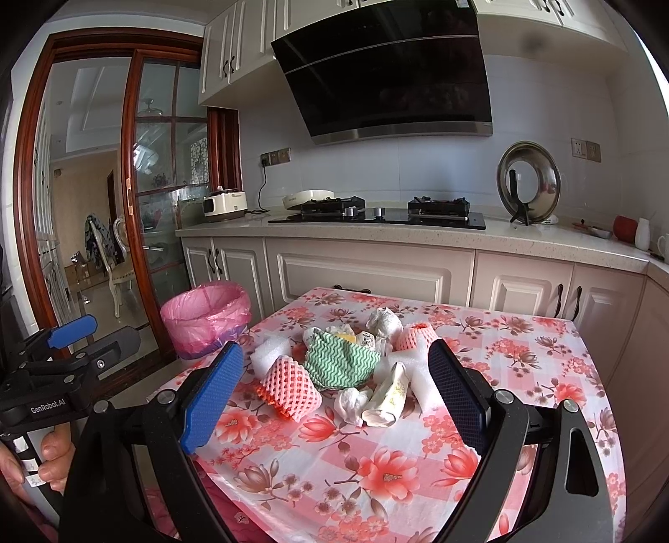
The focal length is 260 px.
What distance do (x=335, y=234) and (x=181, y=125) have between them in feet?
4.914

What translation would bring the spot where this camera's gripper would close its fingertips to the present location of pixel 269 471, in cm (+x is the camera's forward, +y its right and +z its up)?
(12.1, -8.6, -21.2)

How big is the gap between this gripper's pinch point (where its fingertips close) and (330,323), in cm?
49.3

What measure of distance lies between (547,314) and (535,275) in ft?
0.411

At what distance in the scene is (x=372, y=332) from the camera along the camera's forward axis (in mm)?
521

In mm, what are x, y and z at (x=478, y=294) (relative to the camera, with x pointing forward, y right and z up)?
(624, 382, -49)

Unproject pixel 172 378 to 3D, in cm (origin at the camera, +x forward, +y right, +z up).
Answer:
(122.6, -98.3, -61.0)

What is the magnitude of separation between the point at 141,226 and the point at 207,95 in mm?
917

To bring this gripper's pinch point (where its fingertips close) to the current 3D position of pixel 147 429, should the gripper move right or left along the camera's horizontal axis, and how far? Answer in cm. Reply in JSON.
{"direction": "left", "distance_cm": 6.1}

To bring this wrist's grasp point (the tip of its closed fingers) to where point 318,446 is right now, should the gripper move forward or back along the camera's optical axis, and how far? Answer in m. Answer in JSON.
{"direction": "forward", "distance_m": 0.162}

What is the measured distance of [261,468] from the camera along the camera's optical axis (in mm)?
254

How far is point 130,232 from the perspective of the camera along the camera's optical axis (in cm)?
113.7

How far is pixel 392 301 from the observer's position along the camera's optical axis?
2.319 feet

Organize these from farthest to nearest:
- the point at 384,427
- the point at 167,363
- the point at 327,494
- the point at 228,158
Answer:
1. the point at 228,158
2. the point at 167,363
3. the point at 384,427
4. the point at 327,494

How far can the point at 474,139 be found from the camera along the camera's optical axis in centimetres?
92.4

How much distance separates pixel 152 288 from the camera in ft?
4.324

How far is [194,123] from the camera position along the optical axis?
1388mm

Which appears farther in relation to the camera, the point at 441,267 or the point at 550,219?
the point at 550,219

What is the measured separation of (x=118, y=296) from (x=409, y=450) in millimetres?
3045

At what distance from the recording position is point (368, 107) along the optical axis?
978 millimetres

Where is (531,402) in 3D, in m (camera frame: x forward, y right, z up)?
(0.289, 0.313, -0.203)

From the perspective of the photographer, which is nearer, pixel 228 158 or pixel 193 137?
pixel 193 137

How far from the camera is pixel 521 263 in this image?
535 millimetres

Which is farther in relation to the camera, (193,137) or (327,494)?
(193,137)

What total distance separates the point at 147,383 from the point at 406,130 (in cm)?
195.2

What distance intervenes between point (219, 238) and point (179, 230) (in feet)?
1.423

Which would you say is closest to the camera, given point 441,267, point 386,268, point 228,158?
point 441,267
